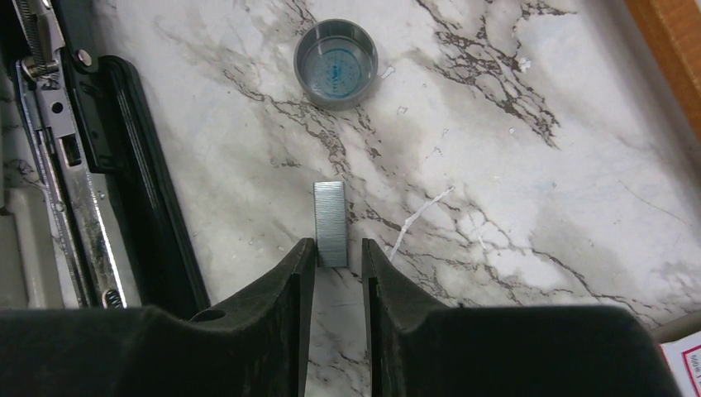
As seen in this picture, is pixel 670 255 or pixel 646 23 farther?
pixel 670 255

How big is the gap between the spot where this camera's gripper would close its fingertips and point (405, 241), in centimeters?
2.9

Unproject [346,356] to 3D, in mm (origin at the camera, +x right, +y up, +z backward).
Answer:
(-3, -68, -156)

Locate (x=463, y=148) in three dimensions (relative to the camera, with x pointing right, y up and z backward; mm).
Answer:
(48, 22, -154)

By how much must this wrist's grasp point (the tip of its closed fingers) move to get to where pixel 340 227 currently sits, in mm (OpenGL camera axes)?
(0, 8, -1)

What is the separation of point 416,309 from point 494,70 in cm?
12.1

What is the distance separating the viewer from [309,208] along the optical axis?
15.4 centimetres

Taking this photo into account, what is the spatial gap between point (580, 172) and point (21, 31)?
22.5 cm

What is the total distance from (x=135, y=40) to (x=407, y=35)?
116mm

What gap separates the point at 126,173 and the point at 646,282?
0.223 meters

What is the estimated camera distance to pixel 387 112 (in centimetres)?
15.3

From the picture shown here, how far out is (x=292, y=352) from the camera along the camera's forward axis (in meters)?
0.095

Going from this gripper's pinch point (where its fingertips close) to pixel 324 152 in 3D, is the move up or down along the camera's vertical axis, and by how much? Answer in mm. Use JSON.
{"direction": "up", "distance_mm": 39}

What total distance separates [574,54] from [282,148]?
133 mm

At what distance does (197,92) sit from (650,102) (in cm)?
19.6

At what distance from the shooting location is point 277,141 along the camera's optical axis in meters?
0.153

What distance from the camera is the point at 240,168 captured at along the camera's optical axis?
15.3 centimetres

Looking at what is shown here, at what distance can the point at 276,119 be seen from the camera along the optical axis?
6.02 inches

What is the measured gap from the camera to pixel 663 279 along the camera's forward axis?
0.157 meters

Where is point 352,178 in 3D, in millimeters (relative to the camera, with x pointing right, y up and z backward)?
(0, 9, -154)

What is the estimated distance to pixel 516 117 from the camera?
6.08 inches

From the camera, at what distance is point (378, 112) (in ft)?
0.503

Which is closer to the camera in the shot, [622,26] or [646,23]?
[646,23]

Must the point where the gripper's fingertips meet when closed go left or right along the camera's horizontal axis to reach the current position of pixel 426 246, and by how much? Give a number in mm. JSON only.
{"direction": "right", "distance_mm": 37}
